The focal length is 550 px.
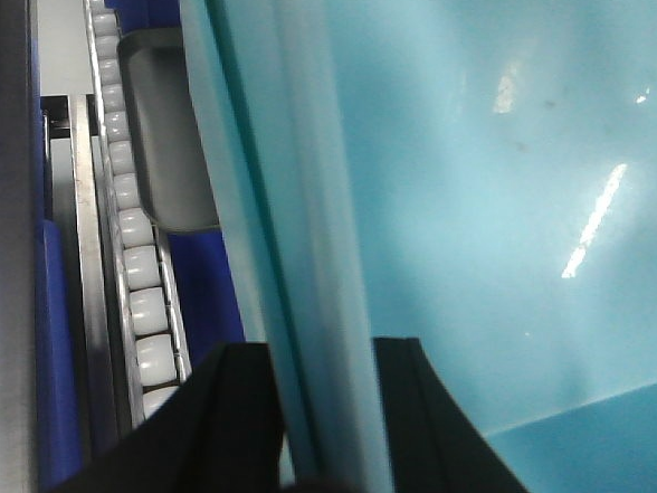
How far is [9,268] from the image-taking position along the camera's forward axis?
0.336 meters

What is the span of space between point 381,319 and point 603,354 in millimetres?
87

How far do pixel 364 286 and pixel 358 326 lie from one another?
11.9 cm

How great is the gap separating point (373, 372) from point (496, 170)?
13.7cm

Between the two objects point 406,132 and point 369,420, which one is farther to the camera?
point 406,132

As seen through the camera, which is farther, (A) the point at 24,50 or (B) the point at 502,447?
(A) the point at 24,50

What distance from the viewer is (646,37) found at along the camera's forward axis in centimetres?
21.6

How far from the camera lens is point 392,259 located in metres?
0.199

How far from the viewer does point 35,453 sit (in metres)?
0.287

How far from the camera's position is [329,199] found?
0.284 ft

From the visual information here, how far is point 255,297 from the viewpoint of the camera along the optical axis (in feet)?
0.313

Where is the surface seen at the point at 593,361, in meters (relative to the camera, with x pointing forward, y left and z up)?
(0.214, -0.099, -0.043)

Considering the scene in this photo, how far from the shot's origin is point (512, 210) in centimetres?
20.3

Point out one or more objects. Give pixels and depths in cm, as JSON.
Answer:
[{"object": "pale-blue bin", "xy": [498, 198], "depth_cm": 20.3}]

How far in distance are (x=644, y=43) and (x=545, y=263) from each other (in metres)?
0.096

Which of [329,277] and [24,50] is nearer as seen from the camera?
[329,277]

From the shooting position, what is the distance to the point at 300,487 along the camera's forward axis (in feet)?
0.295

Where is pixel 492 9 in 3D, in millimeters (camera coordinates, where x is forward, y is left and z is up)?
(203, -60, 87)
